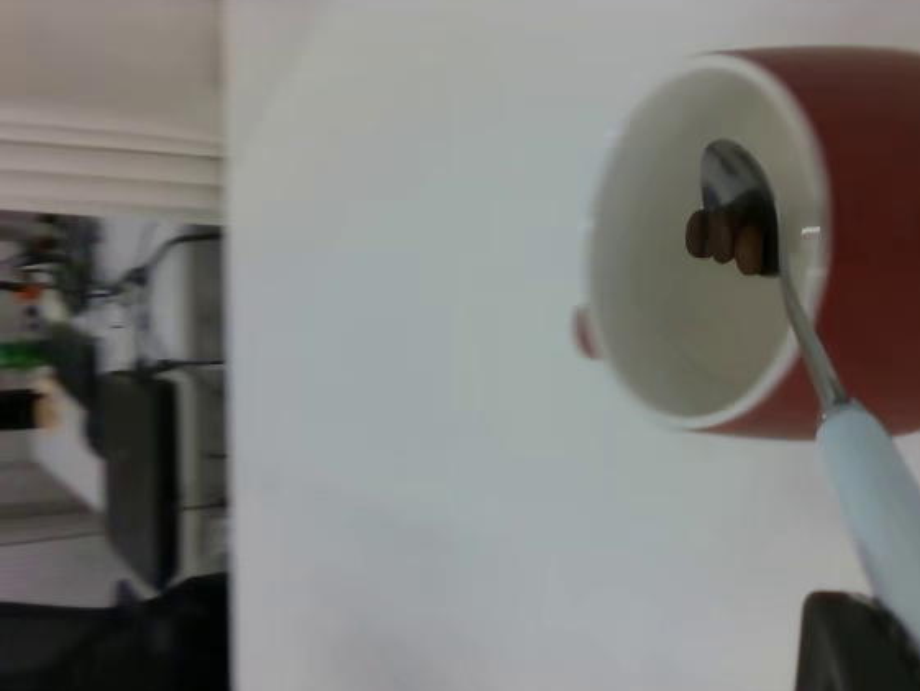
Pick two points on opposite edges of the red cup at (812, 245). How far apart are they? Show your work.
Physical span ≈ 8.1 cm
Opposite edges: (812, 50), (812, 434)
Span in pixels = 434 - 50 = 384 px
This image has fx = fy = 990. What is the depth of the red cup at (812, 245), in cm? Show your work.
Depth = focal length · physical span / span in pixels = 990 · 8.1 / 384 = 20.9 cm
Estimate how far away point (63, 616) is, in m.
2.091
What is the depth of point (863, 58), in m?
0.213
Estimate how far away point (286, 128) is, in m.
0.663
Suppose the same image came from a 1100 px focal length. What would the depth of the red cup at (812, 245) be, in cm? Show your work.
Depth = focal length · physical span / span in pixels = 1100 · 8.1 / 384 = 23.2 cm
